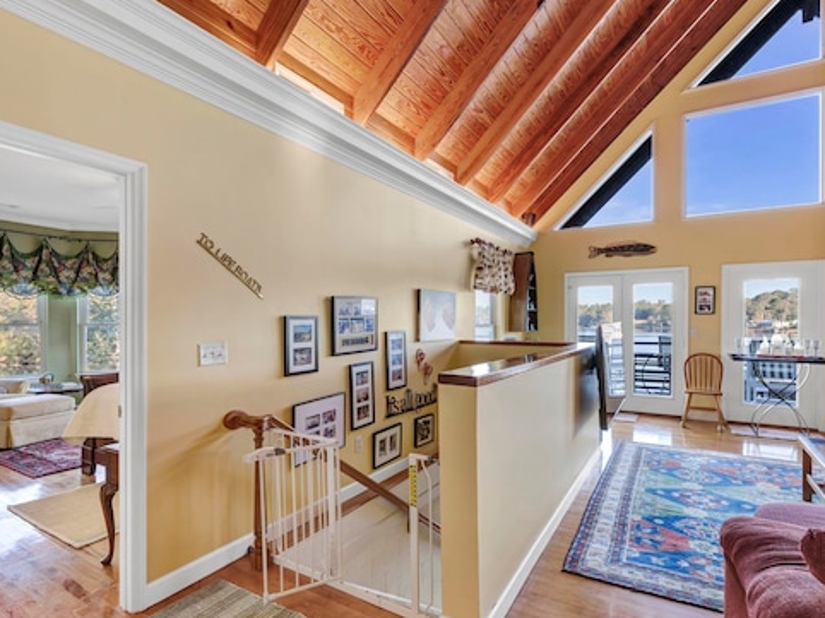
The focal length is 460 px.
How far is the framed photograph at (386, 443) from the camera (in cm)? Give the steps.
Edge pixels: (400, 423), (373, 469)
True size ≈ 47.4 cm
Size in the image = √((400 - 373)² + (469 - 423)²) = 53 px
Depth = focal length × true size / size in the image = 460 × 47.4 / 53 = 411.4 cm
